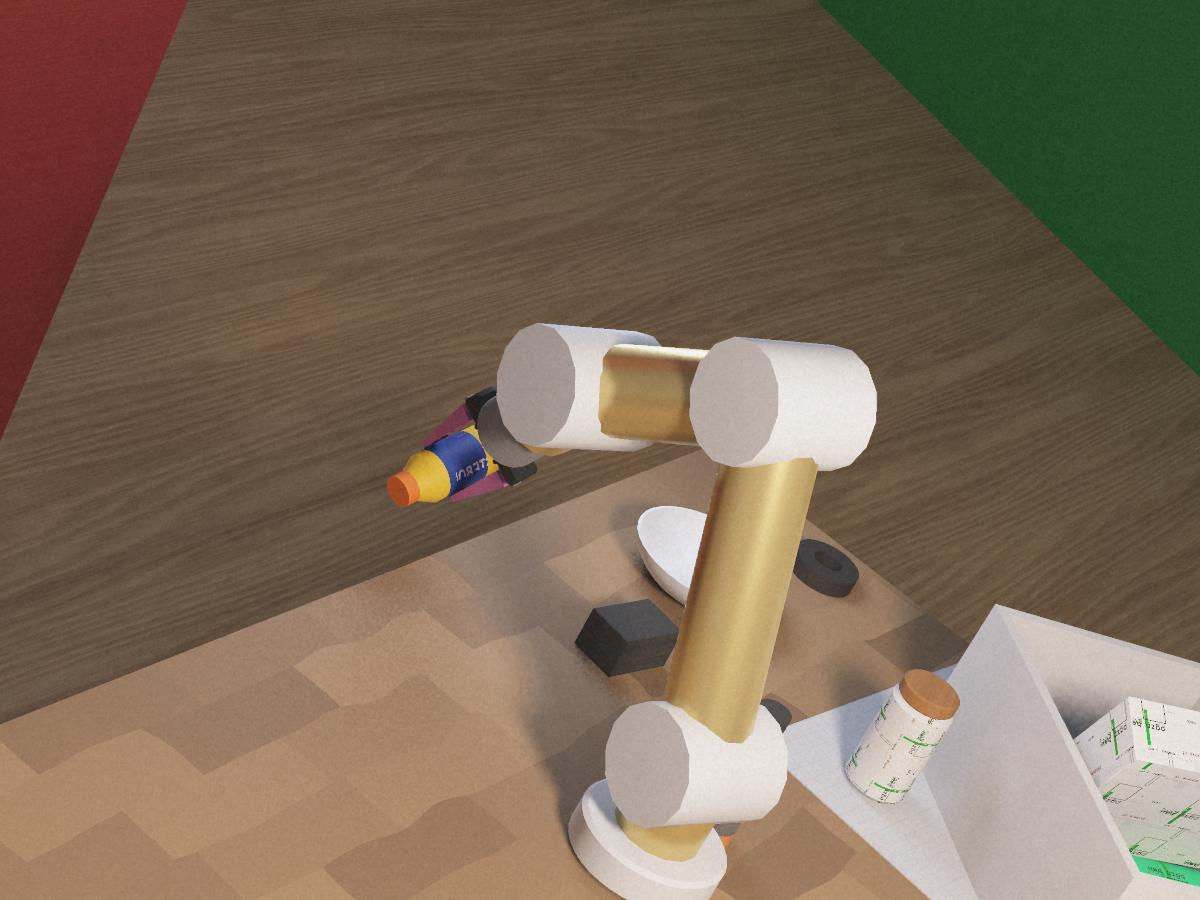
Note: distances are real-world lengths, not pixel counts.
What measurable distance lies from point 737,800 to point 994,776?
37.9 centimetres

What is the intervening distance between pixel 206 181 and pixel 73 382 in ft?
2.67

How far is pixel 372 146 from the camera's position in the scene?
17.700ft

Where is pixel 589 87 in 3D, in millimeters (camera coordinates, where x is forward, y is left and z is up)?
(6130, 22, 747)

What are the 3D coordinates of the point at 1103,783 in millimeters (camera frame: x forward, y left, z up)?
(2563, -434, -287)

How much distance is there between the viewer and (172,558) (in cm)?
398.4

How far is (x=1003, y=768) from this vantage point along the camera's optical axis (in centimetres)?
267.3

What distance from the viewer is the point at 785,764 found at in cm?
241.9

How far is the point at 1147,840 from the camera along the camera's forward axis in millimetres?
2661

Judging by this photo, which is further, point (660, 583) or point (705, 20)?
point (705, 20)

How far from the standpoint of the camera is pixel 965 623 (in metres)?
4.87

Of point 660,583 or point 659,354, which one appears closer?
point 659,354

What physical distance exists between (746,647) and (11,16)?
102.4 centimetres

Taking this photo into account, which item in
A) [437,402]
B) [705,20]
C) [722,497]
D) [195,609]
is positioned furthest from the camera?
[705,20]

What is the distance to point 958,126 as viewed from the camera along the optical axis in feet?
22.68

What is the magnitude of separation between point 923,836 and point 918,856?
3.6 cm

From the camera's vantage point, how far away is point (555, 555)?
282.9cm
